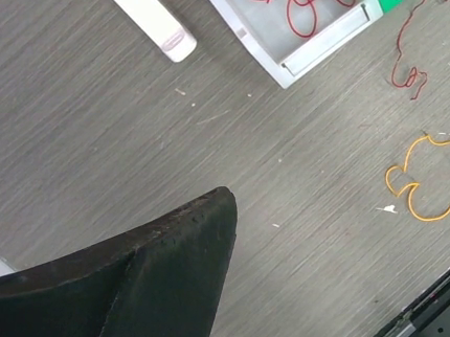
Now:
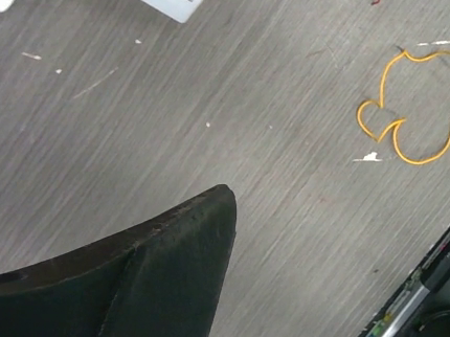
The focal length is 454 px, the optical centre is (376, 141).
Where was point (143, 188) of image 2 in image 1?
hidden
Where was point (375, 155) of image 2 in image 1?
[393, 207]
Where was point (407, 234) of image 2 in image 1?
[406, 276]
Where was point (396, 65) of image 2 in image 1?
[420, 144]
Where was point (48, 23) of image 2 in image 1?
[197, 73]
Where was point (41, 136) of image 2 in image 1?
[168, 145]
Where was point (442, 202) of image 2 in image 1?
[437, 256]
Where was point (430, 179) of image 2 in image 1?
[431, 235]
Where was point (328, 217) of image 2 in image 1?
[348, 248]
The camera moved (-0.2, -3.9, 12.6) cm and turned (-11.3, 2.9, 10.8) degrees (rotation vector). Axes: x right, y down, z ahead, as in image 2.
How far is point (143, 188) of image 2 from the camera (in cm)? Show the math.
In image 1: hidden, so can't triangulate
Depth by eye ≈ 33.9 cm
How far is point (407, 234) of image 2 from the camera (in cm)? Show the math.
In image 1: (406, 276)
Lens distortion: small
Corrected for the turn = (406, 276) rotated by (11.3, -2.9, -10.8) degrees = (398, 178)
Parallax in y = 178 - 234 = -56 px
Pixels from centre = 178 - 141 = 37 px
Depth = (focal length * move down - pixels from centre * move ahead) / parallax = (454 * (-3.9) - 37 * 12.6) / (-56) = (-1770.6 - 466.2) / (-56) = -2236.8 / (-56) = 39.9 cm
